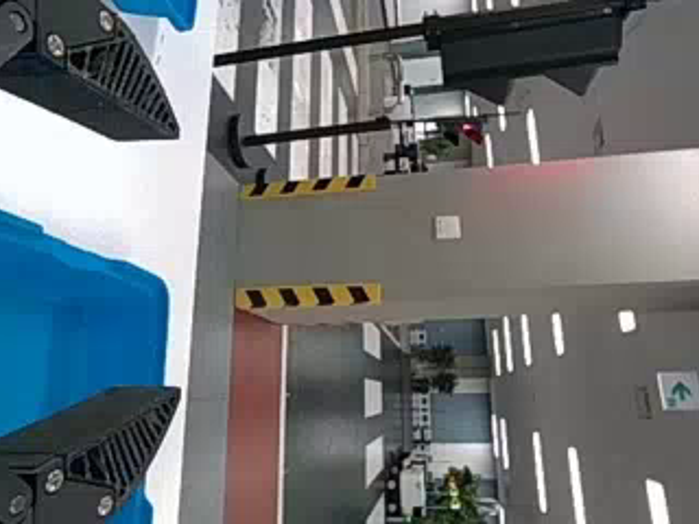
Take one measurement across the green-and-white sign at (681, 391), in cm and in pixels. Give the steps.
True size ≈ 23.3 cm
Opposite edges: (681, 372), (681, 409)
Size in the image = 409 - 372 = 37 px
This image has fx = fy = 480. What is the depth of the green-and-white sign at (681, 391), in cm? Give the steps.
Depth = focal length * true size / size in the image = 480 * 23.3 / 37 = 302.3 cm
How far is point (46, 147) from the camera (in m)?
0.416
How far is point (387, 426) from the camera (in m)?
7.893
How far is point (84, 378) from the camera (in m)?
0.432
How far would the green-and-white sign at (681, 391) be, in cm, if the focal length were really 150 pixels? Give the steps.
Depth = focal length * true size / size in the image = 150 * 23.3 / 37 = 94.5 cm
